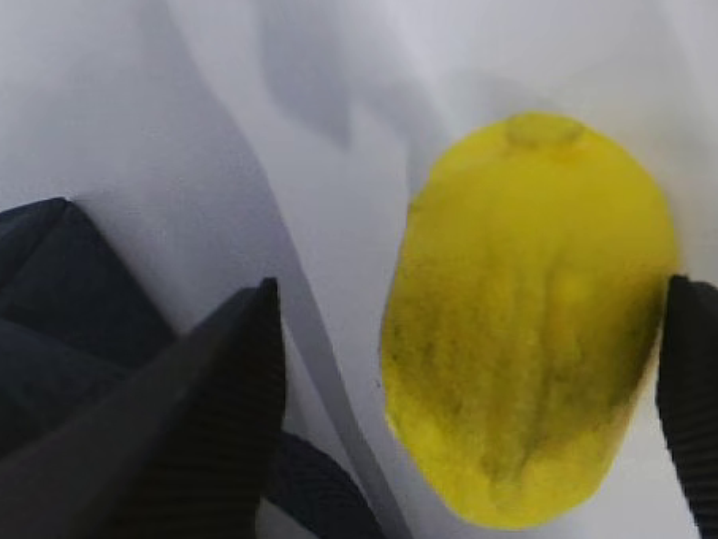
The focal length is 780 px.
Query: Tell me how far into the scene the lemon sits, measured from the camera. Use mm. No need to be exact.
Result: about 107 millimeters
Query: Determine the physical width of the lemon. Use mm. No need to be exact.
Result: about 43 millimeters
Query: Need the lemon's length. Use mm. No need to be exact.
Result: about 65 millimeters
